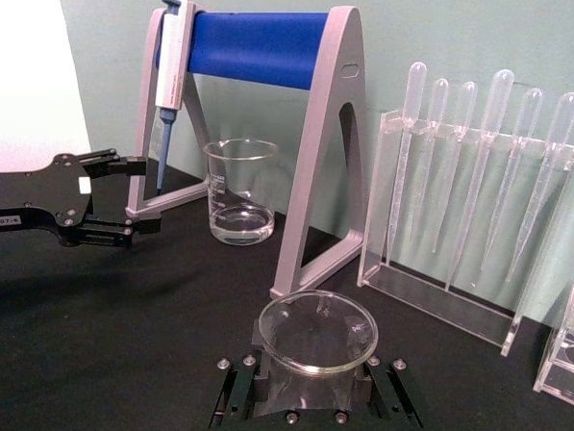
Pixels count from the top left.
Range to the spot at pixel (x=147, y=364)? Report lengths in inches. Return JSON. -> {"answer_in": 12.1}
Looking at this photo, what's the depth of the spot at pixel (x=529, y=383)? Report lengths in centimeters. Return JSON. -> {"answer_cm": 30.1}
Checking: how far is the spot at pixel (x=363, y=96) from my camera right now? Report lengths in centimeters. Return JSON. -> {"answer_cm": 36.4}
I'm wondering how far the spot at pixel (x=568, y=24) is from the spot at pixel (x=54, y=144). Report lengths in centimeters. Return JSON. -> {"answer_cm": 100.6}
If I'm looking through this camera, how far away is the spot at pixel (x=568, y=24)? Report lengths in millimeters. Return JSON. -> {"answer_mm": 285}
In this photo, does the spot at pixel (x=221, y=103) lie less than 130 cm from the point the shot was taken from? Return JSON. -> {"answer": true}
